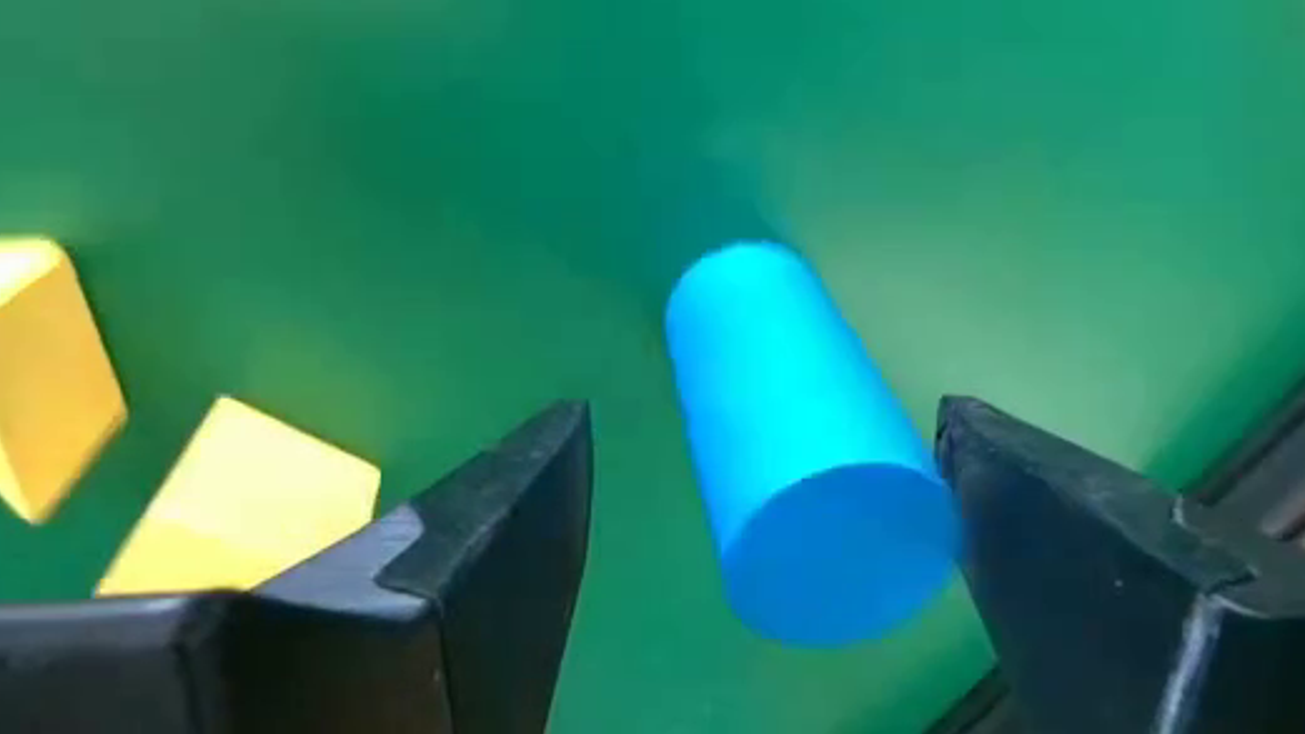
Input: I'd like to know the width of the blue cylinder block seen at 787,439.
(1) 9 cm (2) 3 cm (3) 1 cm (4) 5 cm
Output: 2
